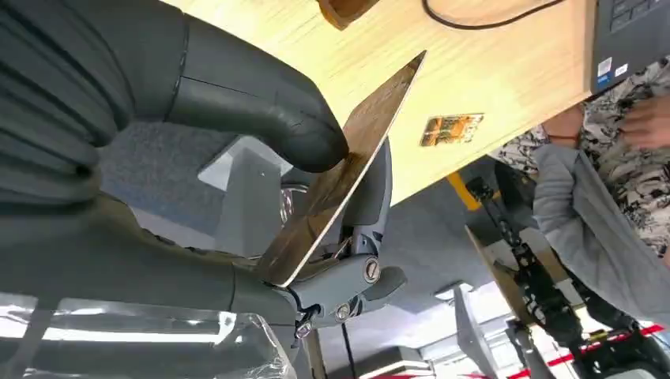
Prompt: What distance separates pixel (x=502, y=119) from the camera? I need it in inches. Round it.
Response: About 19 in from the camera.

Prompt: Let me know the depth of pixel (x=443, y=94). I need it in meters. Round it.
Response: Estimated at 0.43 m.

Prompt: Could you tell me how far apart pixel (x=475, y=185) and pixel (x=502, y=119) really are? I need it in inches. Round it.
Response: ~61 in

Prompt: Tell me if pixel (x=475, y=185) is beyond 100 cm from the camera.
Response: yes

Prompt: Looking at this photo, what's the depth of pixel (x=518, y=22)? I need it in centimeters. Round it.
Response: I'd estimate 38 cm.

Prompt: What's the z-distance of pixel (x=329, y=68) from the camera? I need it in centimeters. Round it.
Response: 36 cm from the camera.

